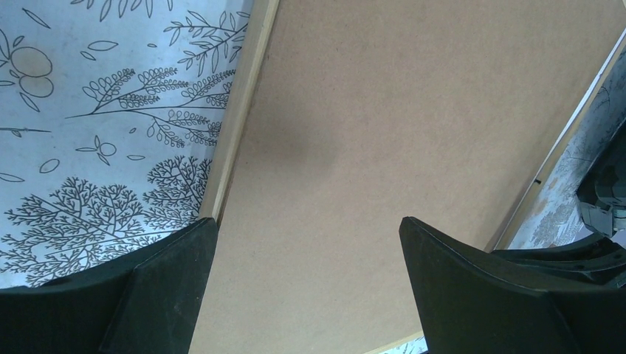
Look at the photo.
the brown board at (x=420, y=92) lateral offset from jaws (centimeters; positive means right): 7
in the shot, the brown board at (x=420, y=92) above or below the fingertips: above
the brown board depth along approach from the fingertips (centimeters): 10
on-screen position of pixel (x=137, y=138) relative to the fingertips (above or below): above
